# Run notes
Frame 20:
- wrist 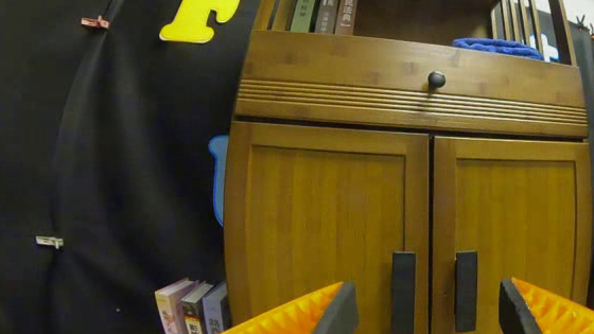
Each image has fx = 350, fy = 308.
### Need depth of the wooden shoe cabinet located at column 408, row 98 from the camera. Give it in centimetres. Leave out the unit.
44.3

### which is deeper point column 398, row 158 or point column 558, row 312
point column 398, row 158

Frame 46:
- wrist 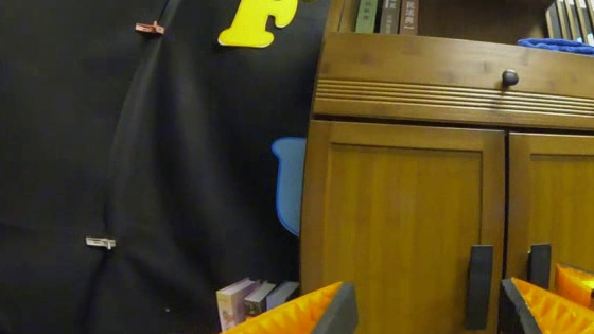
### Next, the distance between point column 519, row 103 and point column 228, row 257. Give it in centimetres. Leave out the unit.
84.2

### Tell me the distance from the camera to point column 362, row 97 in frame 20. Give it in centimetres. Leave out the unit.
45.2

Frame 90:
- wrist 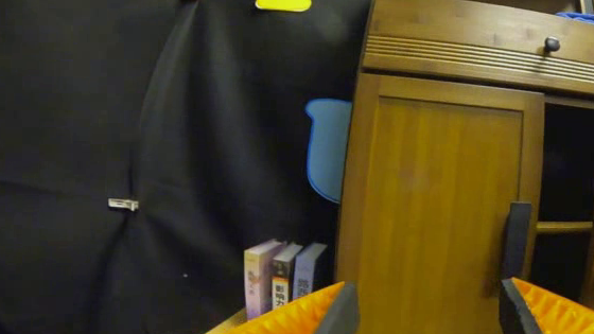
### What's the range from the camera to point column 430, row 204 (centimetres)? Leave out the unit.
43.0

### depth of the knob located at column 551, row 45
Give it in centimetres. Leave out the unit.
35.2

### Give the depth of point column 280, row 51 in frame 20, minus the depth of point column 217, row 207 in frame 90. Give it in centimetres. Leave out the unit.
-49.0

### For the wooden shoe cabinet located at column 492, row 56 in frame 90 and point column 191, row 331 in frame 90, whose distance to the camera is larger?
point column 191, row 331 in frame 90

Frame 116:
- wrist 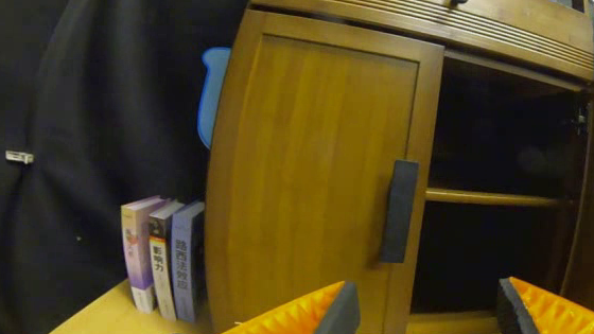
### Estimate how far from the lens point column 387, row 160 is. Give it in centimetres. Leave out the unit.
41.7

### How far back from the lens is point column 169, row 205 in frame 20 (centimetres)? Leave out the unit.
90.6

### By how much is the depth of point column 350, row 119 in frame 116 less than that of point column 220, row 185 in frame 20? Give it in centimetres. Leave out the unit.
50.0

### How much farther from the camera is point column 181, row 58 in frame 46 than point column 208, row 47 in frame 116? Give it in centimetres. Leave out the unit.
15.2

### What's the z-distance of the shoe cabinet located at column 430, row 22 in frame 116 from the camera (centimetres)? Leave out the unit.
39.4

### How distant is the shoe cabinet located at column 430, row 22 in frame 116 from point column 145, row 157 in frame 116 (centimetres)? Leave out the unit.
77.5

